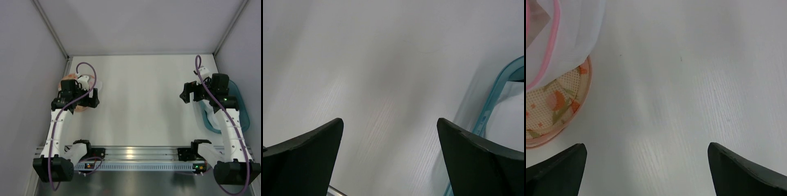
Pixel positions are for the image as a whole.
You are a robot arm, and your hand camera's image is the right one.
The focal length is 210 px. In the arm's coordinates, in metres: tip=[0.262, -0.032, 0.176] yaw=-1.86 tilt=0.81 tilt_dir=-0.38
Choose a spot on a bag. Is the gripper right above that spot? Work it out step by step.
Bag: at (549, 107)
Going straight down, the gripper lands at: (637, 127)
Error right in the picture ≈ -0.115 m
Error up in the picture ≈ 0.029 m
Picture right, in the arm's axes = (cos(yaw), sin(yaw)) = (cos(-1.86), sin(-1.86)) = (-0.285, -0.958)
Picture up, in the arm's axes = (-sin(yaw), cos(yaw)) = (0.958, -0.285)
Move = error right × picture right + error up × picture up = -0.115 × (-0.285, -0.958) + 0.029 × (0.958, -0.285) = (0.061, 0.102) m
Goal = tip + move = (0.262, -0.032) + (0.061, 0.102) = (0.323, 0.070) m
Distance to move = √(0.061² + 0.102²) = 0.119 m
Lined up (within 0.02 m)? 0.119 ≥ 0.02, so no
